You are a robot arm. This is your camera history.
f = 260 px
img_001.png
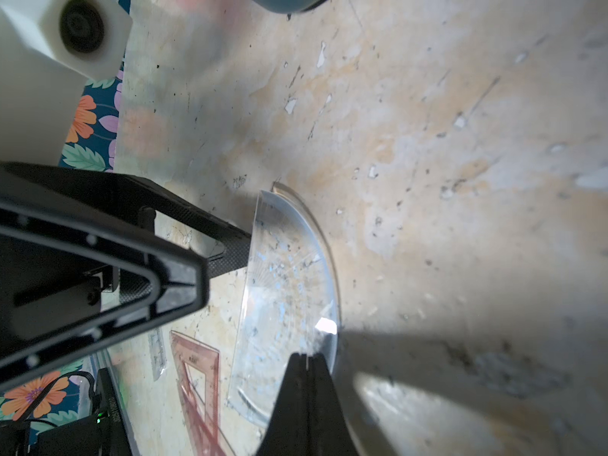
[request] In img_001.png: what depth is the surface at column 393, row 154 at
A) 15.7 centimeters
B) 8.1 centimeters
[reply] B)
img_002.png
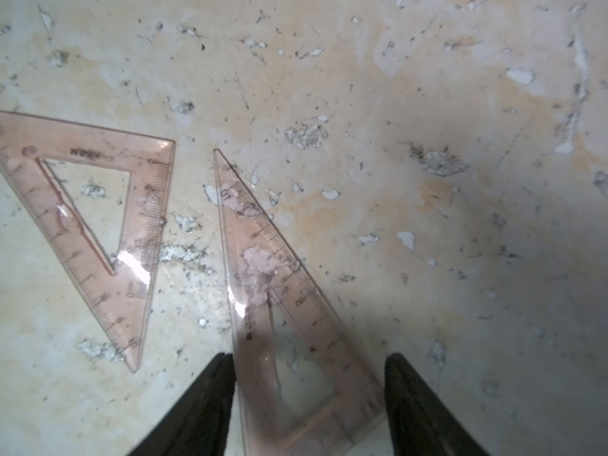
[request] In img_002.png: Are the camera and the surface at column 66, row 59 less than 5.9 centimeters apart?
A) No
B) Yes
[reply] A)
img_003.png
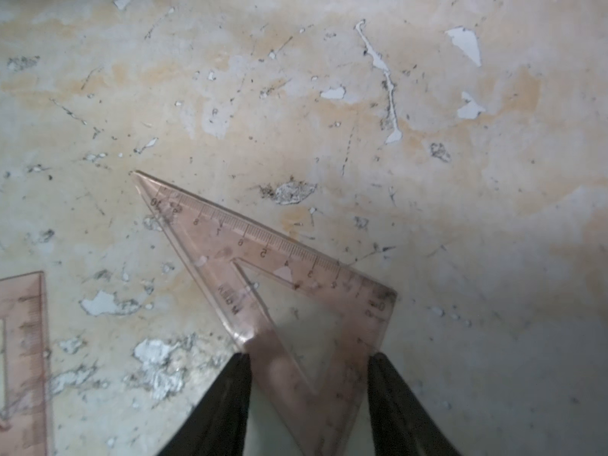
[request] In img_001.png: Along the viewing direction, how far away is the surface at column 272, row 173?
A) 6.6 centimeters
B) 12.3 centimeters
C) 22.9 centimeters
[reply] B)
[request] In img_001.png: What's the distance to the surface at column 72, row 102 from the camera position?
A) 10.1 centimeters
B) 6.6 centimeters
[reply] A)
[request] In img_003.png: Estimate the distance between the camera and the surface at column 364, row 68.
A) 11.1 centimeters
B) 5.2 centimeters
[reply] A)
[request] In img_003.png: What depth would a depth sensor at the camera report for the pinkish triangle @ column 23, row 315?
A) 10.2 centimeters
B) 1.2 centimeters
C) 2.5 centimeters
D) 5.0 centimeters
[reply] A)
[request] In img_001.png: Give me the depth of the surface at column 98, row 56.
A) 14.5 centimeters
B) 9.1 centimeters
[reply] B)
